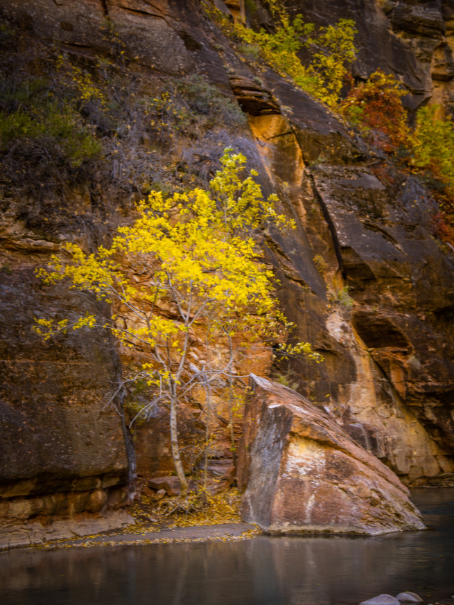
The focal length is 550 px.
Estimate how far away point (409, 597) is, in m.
5.922
